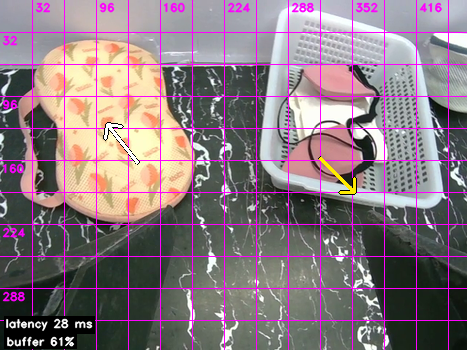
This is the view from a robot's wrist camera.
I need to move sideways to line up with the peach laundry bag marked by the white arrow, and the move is 22.1 cm to the left.
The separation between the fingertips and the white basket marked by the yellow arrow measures 27.9 cm.
